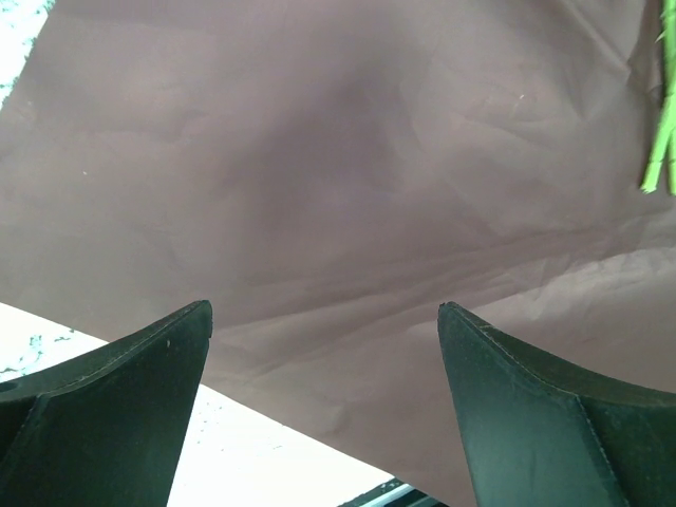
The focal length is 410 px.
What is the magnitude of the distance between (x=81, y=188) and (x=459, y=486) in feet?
1.034

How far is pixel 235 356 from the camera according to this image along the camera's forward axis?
0.807 feet

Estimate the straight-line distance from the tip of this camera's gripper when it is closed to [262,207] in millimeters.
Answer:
84

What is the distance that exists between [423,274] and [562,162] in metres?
0.095

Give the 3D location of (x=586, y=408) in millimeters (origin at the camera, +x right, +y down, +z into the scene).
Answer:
(37, 22, 61)

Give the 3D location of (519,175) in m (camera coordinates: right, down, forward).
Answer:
(0.095, -0.044, 0.218)

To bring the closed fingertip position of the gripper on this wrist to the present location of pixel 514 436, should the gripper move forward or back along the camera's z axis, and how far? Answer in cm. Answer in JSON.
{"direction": "back", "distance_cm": 6.3}

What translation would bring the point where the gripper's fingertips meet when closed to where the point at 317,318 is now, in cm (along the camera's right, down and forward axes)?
(-0.7, 1.6, 9.2)

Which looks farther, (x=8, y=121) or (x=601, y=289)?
(x=601, y=289)

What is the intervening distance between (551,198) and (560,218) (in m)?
0.014

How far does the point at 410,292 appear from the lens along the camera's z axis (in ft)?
0.786

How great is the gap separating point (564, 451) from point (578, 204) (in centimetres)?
19.7

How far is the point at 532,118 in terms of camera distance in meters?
0.207

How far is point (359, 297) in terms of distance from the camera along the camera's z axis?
0.238 meters

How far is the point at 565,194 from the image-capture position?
0.225m

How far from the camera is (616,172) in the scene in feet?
0.734

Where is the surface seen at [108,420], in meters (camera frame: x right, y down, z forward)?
(-0.048, 0.033, 0.084)

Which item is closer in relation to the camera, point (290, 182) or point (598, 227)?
point (290, 182)

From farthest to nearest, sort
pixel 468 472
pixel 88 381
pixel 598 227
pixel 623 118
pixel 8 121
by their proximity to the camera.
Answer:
pixel 468 472
pixel 598 227
pixel 623 118
pixel 8 121
pixel 88 381

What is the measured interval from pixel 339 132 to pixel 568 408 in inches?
6.44

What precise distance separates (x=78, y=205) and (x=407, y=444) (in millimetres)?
249

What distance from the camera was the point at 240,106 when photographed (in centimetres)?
19.1

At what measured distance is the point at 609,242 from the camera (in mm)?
240

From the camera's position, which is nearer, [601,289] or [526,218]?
[526,218]

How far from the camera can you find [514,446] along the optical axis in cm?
8.6

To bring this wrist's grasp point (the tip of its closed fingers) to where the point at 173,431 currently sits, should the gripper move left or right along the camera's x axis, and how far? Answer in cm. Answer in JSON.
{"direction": "left", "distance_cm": 4.1}

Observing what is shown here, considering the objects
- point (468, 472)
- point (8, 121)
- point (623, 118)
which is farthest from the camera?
point (468, 472)
